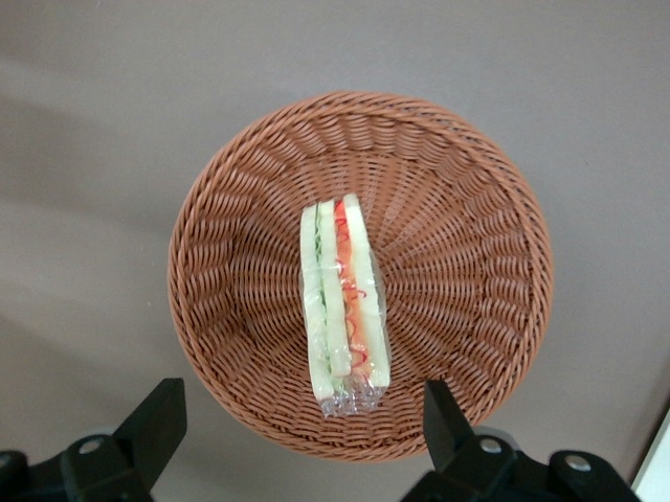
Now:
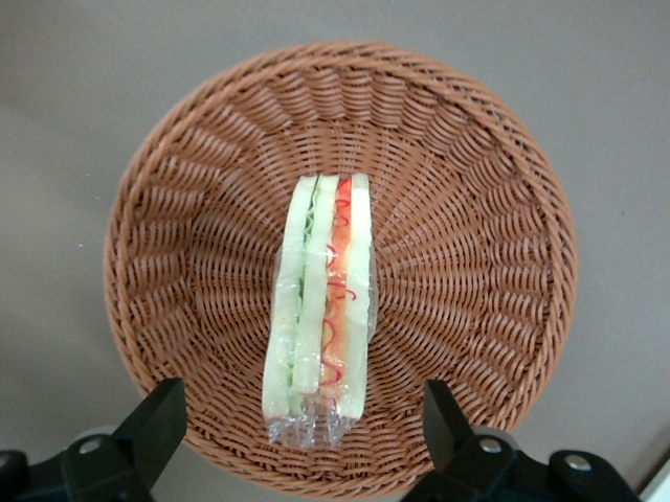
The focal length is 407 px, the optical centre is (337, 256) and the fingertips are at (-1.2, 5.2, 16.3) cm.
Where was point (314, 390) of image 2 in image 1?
[348, 372]
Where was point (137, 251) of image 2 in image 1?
[192, 269]
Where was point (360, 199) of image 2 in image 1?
[353, 215]
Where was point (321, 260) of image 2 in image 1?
[334, 272]
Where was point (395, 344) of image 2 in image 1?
[415, 322]
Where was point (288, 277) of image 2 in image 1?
[311, 292]
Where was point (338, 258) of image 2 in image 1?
[346, 267]
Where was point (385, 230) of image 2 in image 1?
[382, 233]
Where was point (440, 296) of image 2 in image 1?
[442, 274]
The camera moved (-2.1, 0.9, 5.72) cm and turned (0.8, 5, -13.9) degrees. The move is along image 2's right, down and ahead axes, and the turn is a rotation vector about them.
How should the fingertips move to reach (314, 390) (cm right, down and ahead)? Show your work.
Same point in image 1: (348, 372)
Lens distortion: small
With the camera's turn undone = (348, 372) rotated by (-0.8, -5, 13.9) degrees = (284, 374)
Shift in x = 284 - 314 = -30 px
Pixels from centre = 284 - 337 = -53 px
Depth = (focal length * move right - pixels from centre * move ahead) / shift = (407 * (-2.1) - (-53) * 5.72) / (-30) = (-854.7 - (-303.16)) / (-30) = -551.54 / (-30) = 18.4 cm
Right of the camera = (x - centre x) * depth / focal length = (314 - 337) * 18.4 / 407 = -1.0 cm
Down from the camera = (y - centre y) * depth / focal length = (390 - 256) * 18.4 / 407 = 6.1 cm
Offset = (right, down, depth) - fingertips = (-1.0, 6.1, 18.4) - (-1.2, 5.2, 16.3) = (0.2, 0.9, 2.1) cm
Would the fingertips close on that exact spot? no
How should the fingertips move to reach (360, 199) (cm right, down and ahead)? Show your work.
Same point in image 1: (353, 215)
Lens distortion: small
With the camera's turn undone = (353, 215) rotated by (-0.8, -5, 13.9) degrees = (326, 221)
Shift in x = 326 - 360 = -34 px
Pixels from centre = 326 - 337 = -11 px
Depth = (focal length * move right - pixels from centre * move ahead) / shift = (407 * (-2.1) - (-11) * 5.72) / (-34) = (-854.7 - (-62.92)) / (-34) = -791.78 / (-34) = 23.3 cm
Right of the camera = (x - centre x) * depth / focal length = (360 - 337) * 23.3 / 407 = 1.3 cm
Down from the camera = (y - centre y) * depth / focal length = (199 - 256) * 23.3 / 407 = -3.3 cm
Offset = (right, down, depth) - fingertips = (1.3, -3.3, 23.3) - (-1.2, 5.2, 16.3) = (2.5, -8.5, 7.0) cm
Would the fingertips close on that exact spot? no
